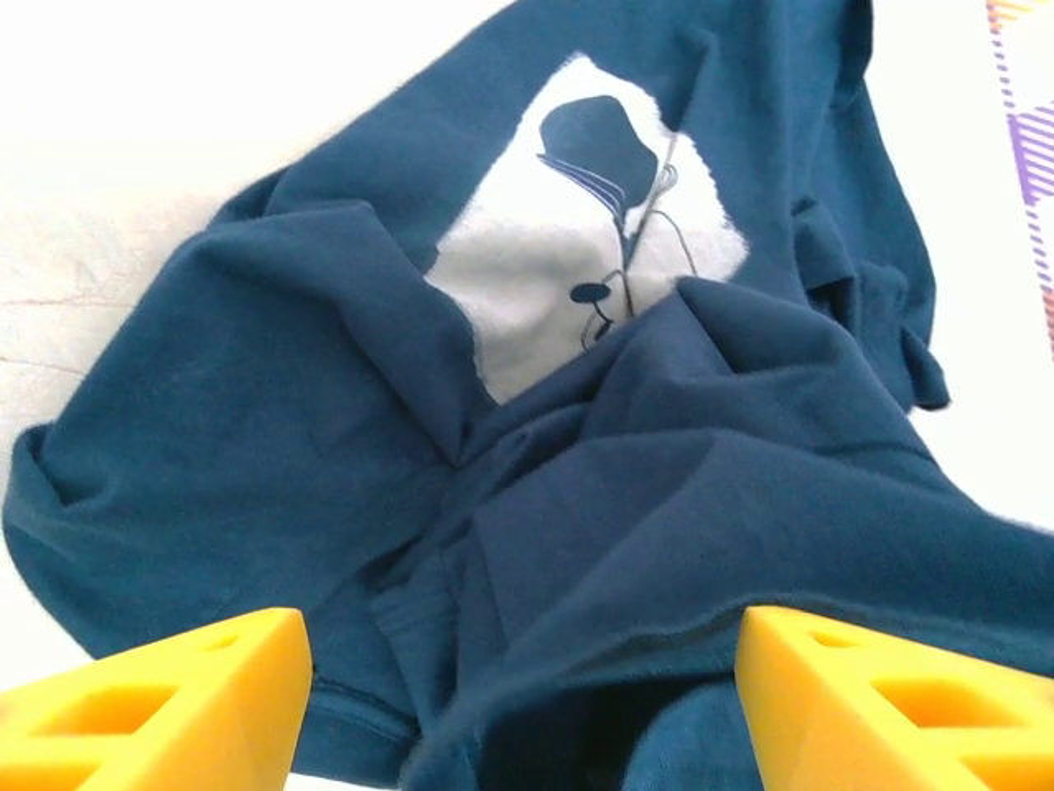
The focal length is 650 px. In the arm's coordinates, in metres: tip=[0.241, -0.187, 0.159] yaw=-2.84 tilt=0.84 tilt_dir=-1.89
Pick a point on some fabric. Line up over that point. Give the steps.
Fabric: at (652, 246)
Where the gripper would land: (296, 582)
Error right in the image ≈ 0.138 m
Error up in the image ≈ 0.135 m
Image right, in the arm's axes = (cos(yaw), sin(yaw)) = (cos(-2.84), sin(-2.84)) = (-0.955, -0.297)
Image up, in the arm's axes = (-sin(yaw), cos(yaw)) = (0.297, -0.955)
Move = error right × image right + error up × image up = 0.138 × (-0.955, -0.297) + 0.135 × (0.297, -0.955) = (-0.092, -0.170) m
Target = tip + move = (0.241, -0.187) + (-0.092, -0.170) = (0.149, -0.357) m
Length of the move = √((-0.092)² + (-0.170)²) = 0.193 m
Lined up to begin with (within 0.02 m)? 0.193 ≥ 0.02, so no
